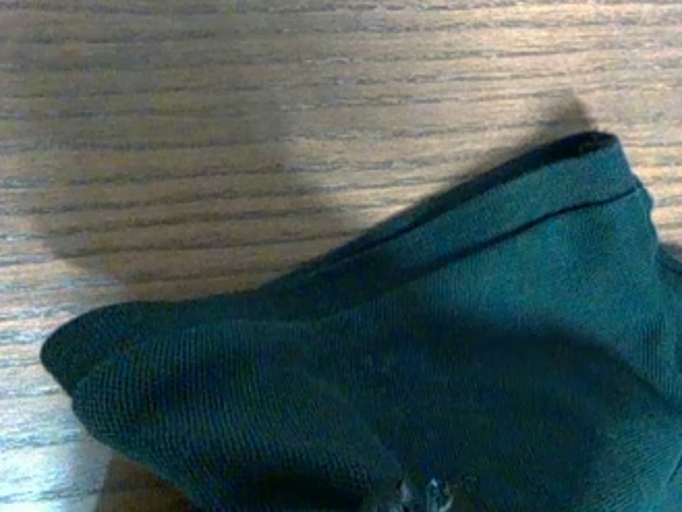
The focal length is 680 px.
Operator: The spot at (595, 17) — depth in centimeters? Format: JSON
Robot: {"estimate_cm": 18.9}
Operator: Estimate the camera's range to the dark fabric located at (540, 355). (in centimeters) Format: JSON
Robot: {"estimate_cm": 17.6}
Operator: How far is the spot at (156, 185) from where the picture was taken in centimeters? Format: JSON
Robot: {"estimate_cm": 16.3}
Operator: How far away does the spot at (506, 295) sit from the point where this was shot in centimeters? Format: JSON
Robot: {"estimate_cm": 17.7}
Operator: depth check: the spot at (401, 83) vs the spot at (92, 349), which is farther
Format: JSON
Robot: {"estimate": "spot at (401, 83)"}
